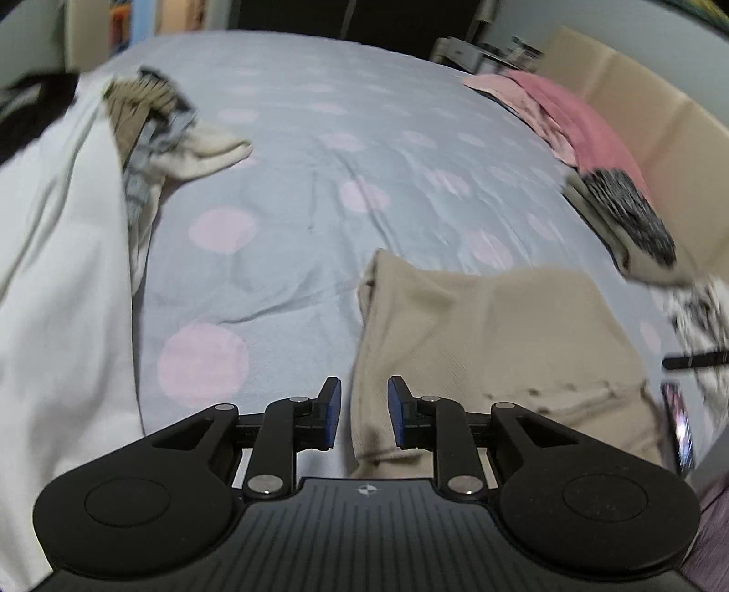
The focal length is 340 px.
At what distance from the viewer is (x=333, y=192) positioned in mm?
386

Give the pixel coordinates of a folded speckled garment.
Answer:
(629, 214)

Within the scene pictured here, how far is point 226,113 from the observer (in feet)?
1.502

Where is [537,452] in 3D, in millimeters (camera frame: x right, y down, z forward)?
(39, 33, 67)

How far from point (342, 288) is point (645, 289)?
62.8cm

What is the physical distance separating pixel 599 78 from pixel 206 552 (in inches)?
70.02

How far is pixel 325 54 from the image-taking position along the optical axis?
0.853 m

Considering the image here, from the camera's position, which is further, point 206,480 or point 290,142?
point 290,142

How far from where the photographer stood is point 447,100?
82.4cm

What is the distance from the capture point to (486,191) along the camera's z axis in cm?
51.6

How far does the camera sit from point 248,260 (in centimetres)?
29.3

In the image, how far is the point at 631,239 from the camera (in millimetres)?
507

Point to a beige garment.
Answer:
(492, 337)

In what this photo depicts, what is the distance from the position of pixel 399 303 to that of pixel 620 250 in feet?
1.733

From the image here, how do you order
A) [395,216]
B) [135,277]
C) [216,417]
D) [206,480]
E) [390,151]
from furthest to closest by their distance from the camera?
[390,151]
[395,216]
[135,277]
[216,417]
[206,480]

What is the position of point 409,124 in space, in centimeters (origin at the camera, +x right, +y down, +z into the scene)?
(8.1, -36.1, 60.2)

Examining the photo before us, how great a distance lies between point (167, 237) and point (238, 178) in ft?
0.397

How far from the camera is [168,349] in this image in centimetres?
22.3

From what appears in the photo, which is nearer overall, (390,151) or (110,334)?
(110,334)
